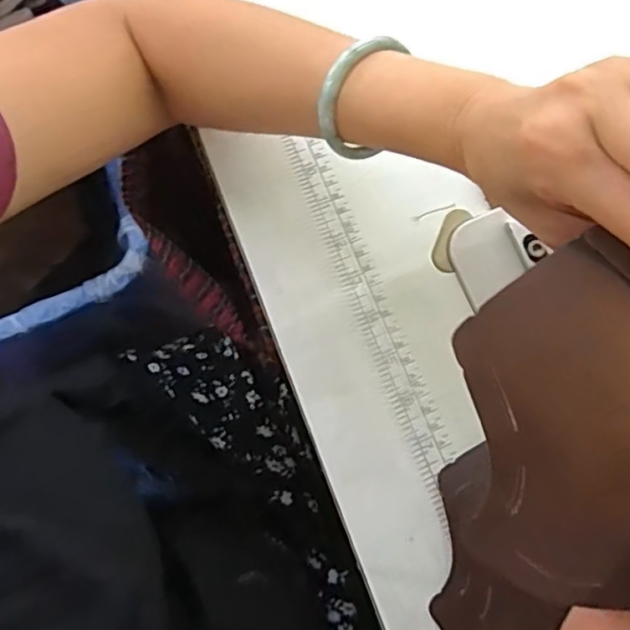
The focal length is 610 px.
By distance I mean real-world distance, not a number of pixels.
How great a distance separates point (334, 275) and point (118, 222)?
0.873 feet

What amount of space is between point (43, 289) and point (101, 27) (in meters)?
0.315

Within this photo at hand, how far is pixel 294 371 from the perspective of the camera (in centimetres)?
36.5

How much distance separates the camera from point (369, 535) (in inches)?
13.53

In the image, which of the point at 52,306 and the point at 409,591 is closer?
the point at 409,591

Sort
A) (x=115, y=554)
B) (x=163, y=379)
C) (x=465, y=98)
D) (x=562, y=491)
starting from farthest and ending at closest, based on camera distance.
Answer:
(x=163, y=379)
(x=115, y=554)
(x=465, y=98)
(x=562, y=491)

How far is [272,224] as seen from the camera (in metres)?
0.379

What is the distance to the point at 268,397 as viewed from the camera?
1.708 feet

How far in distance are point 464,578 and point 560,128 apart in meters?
0.248

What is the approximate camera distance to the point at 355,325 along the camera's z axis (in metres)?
0.366

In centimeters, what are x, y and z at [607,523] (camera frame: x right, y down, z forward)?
(9.1, 6.4, 19.1)

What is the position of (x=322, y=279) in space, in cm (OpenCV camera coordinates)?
(0.6, -2.3, 37.2)

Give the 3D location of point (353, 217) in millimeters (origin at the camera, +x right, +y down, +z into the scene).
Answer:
(25, -63, 379)

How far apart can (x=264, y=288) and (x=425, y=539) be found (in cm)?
16.5

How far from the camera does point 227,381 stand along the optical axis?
0.537 metres

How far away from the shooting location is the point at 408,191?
38.2 cm

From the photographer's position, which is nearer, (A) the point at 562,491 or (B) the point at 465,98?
(A) the point at 562,491

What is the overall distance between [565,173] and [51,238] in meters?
0.479

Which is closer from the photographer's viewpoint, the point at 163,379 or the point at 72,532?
the point at 72,532

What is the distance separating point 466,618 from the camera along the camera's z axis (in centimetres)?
33.0

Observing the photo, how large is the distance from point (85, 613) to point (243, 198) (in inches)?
8.82

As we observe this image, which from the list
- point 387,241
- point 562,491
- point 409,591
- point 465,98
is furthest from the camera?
point 387,241

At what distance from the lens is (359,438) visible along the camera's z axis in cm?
35.2
